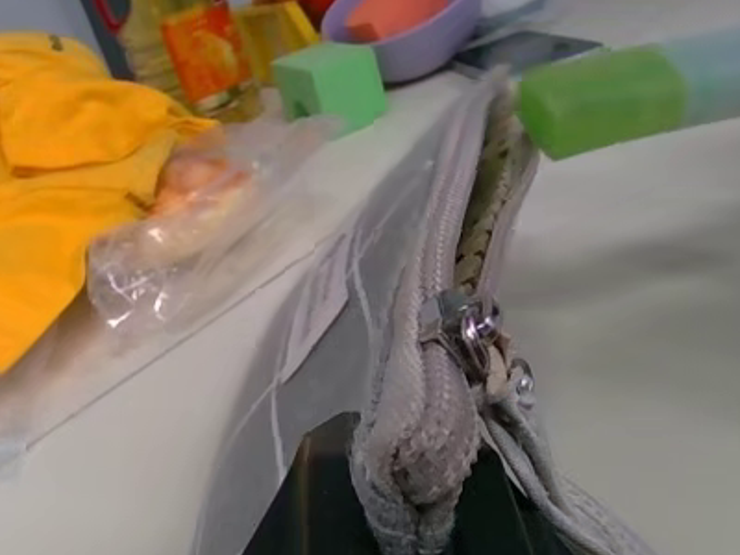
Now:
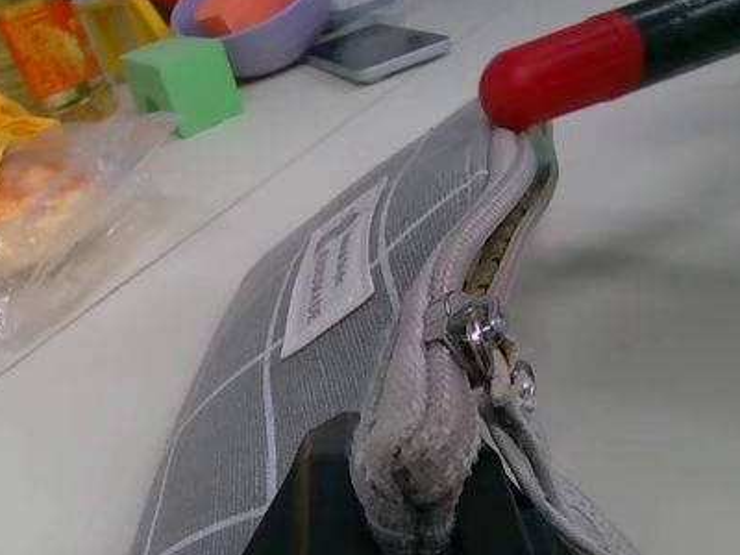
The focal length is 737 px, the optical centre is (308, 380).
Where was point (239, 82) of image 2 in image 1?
[387, 87]
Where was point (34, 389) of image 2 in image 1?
[195, 369]
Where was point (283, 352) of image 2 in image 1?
hidden
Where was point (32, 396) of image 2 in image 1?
[193, 375]
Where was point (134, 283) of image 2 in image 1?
[286, 276]
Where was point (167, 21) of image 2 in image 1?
[317, 27]
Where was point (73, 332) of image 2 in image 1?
[229, 318]
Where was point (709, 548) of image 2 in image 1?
out of view
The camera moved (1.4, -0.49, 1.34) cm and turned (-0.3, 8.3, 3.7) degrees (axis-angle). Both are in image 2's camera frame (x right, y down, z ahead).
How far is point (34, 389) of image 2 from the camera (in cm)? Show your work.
Match in image 1: (195, 369)
Lens distortion: small
Without the rotation = (195, 369) rotated by (0.3, -8.3, -3.7) degrees = (82, 376)
Parallax in x = 82 − 34 = 48 px
Pixels from centre = 82 − 308 = -226 px
Depth = (focal length × move right − pixels from centre × move ahead) ÷ parallax = (737 × 1.4 − (-226) × 1.34) ÷ 48 = (1031.8 − (-302.84)) ÷ 48 = 1334.64 ÷ 48 = 27.8 cm
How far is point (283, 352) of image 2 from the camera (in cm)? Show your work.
Match in image 1: hidden, so can't triangulate
Estimated depth ≈ 15.8 cm
